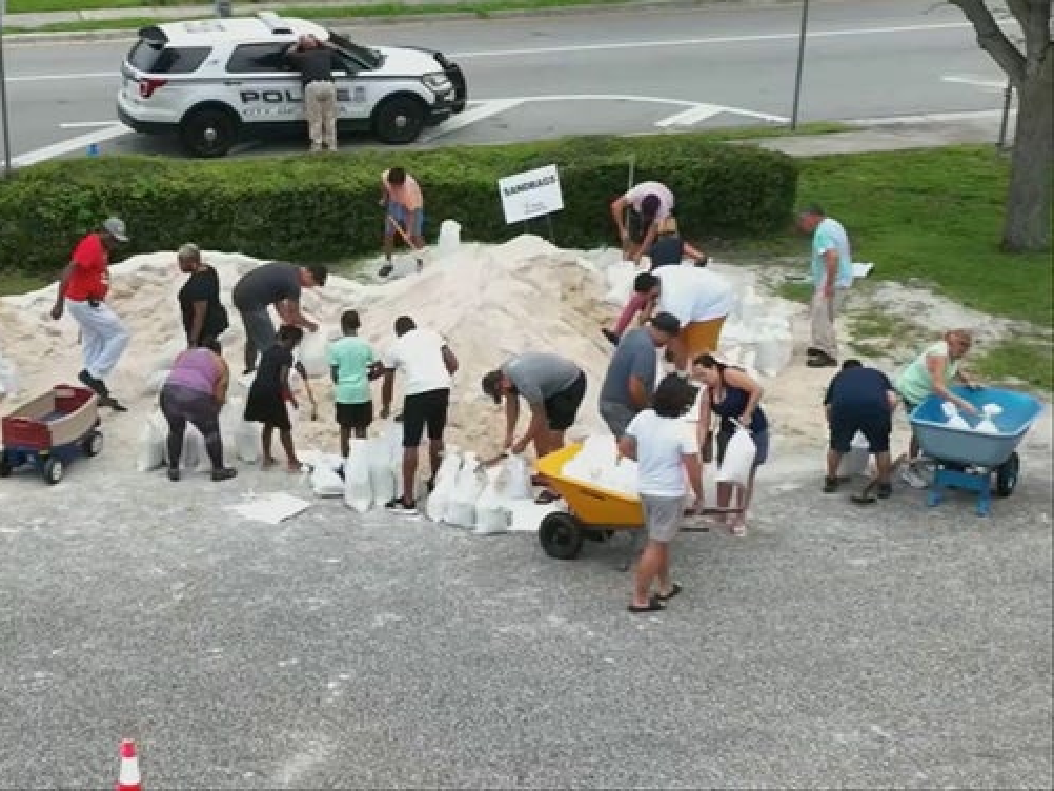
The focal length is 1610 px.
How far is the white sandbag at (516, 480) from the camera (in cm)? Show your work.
Endpoints: (515, 454), (516, 501)
Physical size ≈ 34.0 cm
Size in the image = √((516 - 515)² + (501 - 454)²) = 47 px
Distance from the camera = focal length × physical size / size in the image = 1610 × 34.0 / 47 = 1164.7 cm
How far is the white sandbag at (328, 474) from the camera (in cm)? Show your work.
Endpoints: (326, 453), (326, 497)
Physical size ≈ 33.3 cm
Size in the image = 497 - 453 = 44 px
Distance from the camera = focal length × physical size / size in the image = 1610 × 33.3 / 44 = 1218.5 cm
